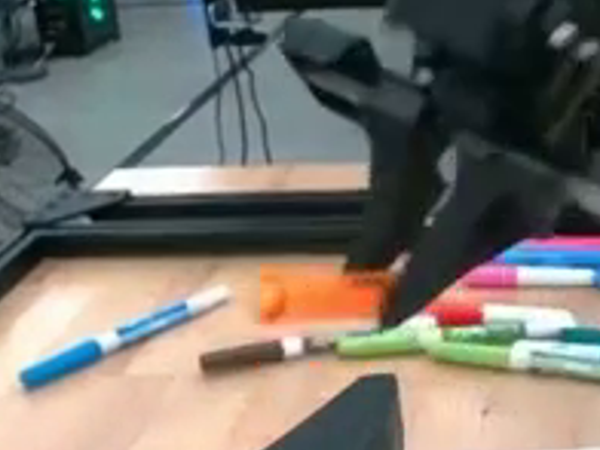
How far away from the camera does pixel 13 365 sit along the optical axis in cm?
61.3

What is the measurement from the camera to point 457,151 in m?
0.379

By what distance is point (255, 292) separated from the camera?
0.657 m

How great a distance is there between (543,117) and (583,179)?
29 mm

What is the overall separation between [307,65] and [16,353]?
30.2 centimetres

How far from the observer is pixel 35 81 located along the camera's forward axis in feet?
15.019

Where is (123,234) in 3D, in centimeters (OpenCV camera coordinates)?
(-12.0, 0.7, 73.3)

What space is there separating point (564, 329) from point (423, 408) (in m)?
0.098

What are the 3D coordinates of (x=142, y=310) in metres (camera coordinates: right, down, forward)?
(-0.096, 0.055, 0.658)

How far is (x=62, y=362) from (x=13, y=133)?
2.123 meters

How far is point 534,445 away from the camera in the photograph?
0.466 m

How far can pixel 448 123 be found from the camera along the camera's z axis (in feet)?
1.287

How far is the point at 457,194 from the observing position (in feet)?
1.230

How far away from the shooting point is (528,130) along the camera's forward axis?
0.370 metres

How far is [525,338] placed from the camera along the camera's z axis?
552 mm

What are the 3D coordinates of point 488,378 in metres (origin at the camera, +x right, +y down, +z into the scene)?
(0.103, 0.083, 0.525)
